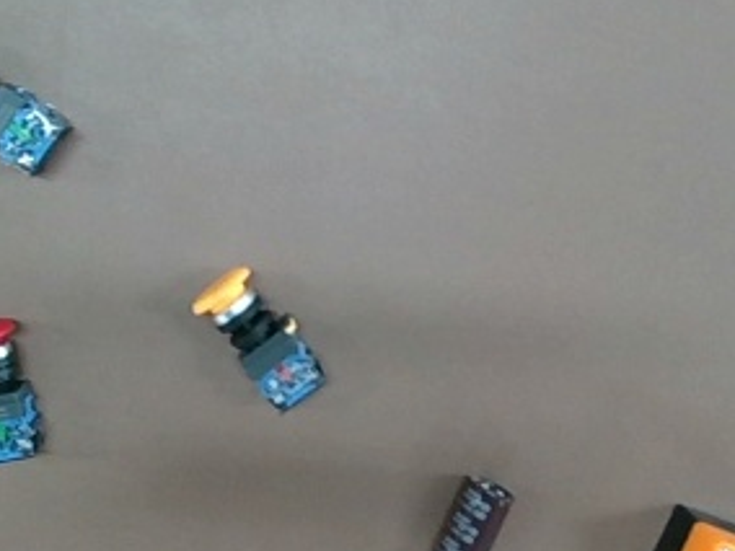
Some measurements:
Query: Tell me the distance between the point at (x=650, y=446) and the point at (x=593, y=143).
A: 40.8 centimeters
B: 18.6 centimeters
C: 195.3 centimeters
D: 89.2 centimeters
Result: B
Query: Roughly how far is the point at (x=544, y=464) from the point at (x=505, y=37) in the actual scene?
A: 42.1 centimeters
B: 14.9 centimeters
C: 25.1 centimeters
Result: C
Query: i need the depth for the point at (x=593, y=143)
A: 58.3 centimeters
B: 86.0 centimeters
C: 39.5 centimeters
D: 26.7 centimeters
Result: A
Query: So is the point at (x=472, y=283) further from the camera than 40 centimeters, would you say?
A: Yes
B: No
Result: A
